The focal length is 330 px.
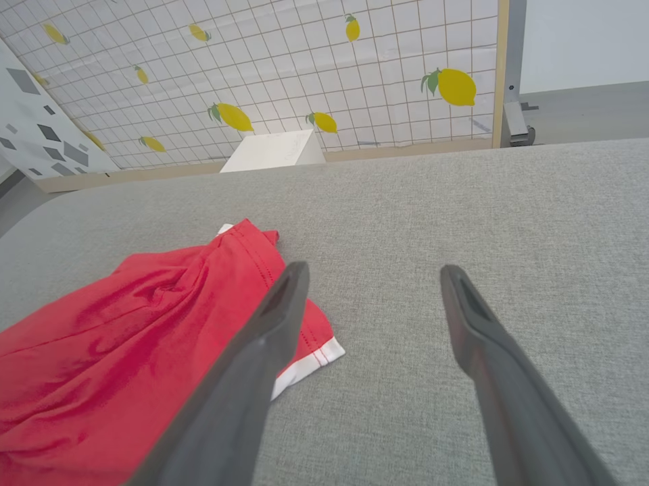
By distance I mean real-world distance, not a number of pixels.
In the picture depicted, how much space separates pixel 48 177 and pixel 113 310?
1.556m

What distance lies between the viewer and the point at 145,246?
1.179 ft

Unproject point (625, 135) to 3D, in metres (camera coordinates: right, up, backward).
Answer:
(0.756, 0.273, -0.744)

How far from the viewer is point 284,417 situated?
7.63 inches

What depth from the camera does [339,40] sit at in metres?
0.703

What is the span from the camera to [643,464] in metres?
0.126

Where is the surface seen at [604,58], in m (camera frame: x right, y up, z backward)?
(0.669, 0.445, -0.707)

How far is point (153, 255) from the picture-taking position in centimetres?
28.9

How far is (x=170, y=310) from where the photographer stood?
0.246 metres

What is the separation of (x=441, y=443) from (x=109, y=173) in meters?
1.457

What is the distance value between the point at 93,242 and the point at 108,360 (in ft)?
0.729

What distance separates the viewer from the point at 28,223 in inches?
20.82

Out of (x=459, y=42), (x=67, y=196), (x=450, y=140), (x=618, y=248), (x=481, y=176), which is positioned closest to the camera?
(x=618, y=248)

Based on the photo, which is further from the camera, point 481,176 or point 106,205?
point 106,205

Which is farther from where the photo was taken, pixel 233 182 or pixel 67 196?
pixel 67 196

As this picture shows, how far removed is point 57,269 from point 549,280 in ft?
1.527

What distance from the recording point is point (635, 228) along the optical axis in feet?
0.653
